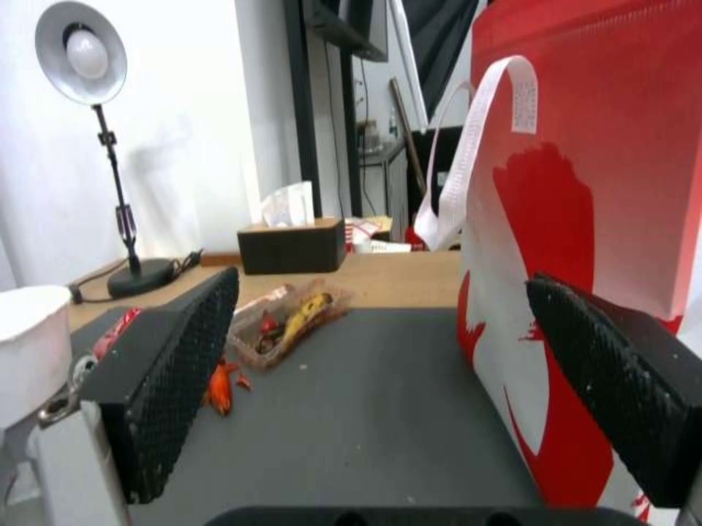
the spot at <364, 149> depth (from camera):
188.9 cm
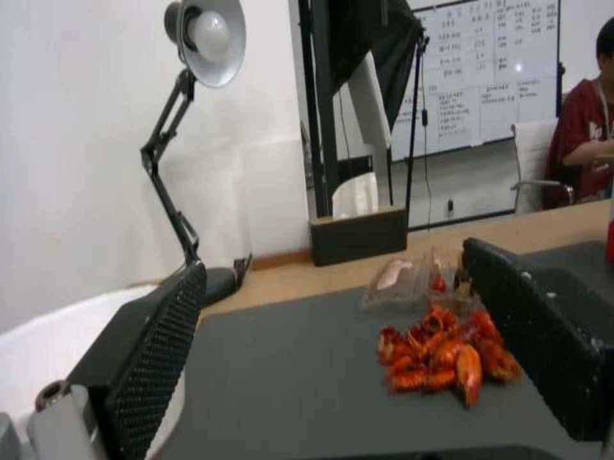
the spot at <382, 98> depth (from camera):
129.2 cm
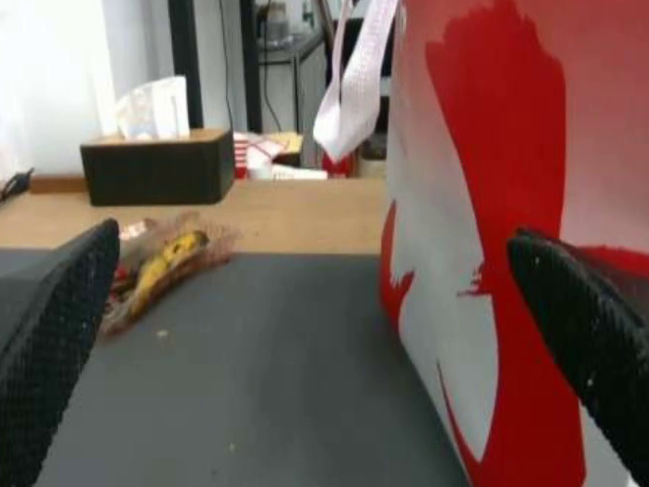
the spot at <218, 463> depth (from camera):
32.9 cm
